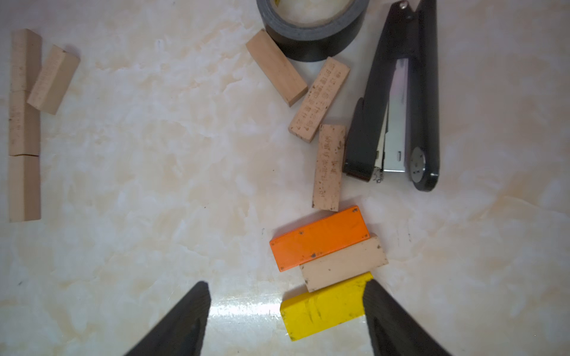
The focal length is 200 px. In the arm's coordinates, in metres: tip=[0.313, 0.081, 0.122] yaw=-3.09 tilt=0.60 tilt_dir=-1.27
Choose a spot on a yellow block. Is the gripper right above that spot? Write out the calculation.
Yellow block: pixel (323, 311)
Going straight down, the gripper lands at: (300, 248)
Gap right in the picture ~ 0.019 m
Gap up in the picture ~ -0.051 m
Picture right, in the arm's axes = (cos(yaw), sin(yaw)) = (cos(-3.09), sin(-3.09)) = (-0.999, -0.052)
Picture up, in the arm's axes = (-sin(yaw), cos(yaw)) = (0.052, -0.999)
Move = gap right * picture right + gap up * picture up = 0.019 * (-0.999, -0.052) + (-0.051) * (0.052, -0.999) = (-0.022, 0.050) m
Goal = tip + move = (0.313, 0.081) + (-0.022, 0.050) = (0.291, 0.131) m
Length of the move = sqrt((-0.022)**2 + 0.050**2) = 0.055 m
Lined up (within 0.02 m)? 0.055 >= 0.02, so no
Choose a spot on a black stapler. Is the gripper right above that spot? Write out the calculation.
Black stapler: pixel (400, 101)
Going straight down, the gripper lands at: (300, 248)
Gap right in the picture ~ 0.087 m
Gap up in the picture ~ 0.121 m
Picture right, in the arm's axes = (cos(yaw), sin(yaw)) = (cos(-3.09), sin(-3.09)) = (-0.999, -0.052)
Picture up, in the arm's axes = (-sin(yaw), cos(yaw)) = (0.052, -0.999)
Move = gap right * picture right + gap up * picture up = 0.087 * (-0.999, -0.052) + 0.121 * (0.052, -0.999) = (-0.081, -0.125) m
Goal = tip + move = (0.313, 0.081) + (-0.081, -0.125) = (0.232, -0.044) m
Length of the move = sqrt((-0.081)**2 + (-0.125)**2) = 0.149 m
Lined up (within 0.02 m)? 0.149 >= 0.02, so no
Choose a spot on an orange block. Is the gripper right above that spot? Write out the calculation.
Orange block: pixel (318, 238)
Going straight down, the gripper lands at: (300, 248)
Gap right in the picture ~ 0.016 m
Gap up in the picture ~ 0.009 m
Picture right, in the arm's axes = (cos(yaw), sin(yaw)) = (cos(-3.09), sin(-3.09)) = (-0.999, -0.052)
Picture up, in the arm's axes = (-sin(yaw), cos(yaw)) = (0.052, -0.999)
Move = gap right * picture right + gap up * picture up = 0.016 * (-0.999, -0.052) + 0.009 * (0.052, -0.999) = (-0.016, -0.010) m
Goal = tip + move = (0.313, 0.081) + (-0.016, -0.010) = (0.297, 0.071) m
Length of the move = sqrt((-0.016)**2 + (-0.010)**2) = 0.019 m
Lined up (within 0.02 m)? 0.019 < 0.02, so yes
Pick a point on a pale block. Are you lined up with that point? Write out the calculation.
Pale block: pixel (343, 264)
Going straight down, the gripper lands at: (300, 248)
Gap right in the picture ~ 0.038 m
Gap up in the picture ~ -0.012 m
Picture right, in the arm's axes = (cos(yaw), sin(yaw)) = (cos(-3.09), sin(-3.09)) = (-0.999, -0.052)
Picture up, in the arm's axes = (-sin(yaw), cos(yaw)) = (0.052, -0.999)
Move = gap right * picture right + gap up * picture up = 0.038 * (-0.999, -0.052) + (-0.012) * (0.052, -0.999) = (-0.039, 0.010) m
Goal = tip + move = (0.313, 0.081) + (-0.039, 0.010) = (0.274, 0.091) m
Length of the move = sqrt((-0.039)**2 + 0.010**2) = 0.040 m
Lined up (within 0.02 m)? 0.040 >= 0.02, so no
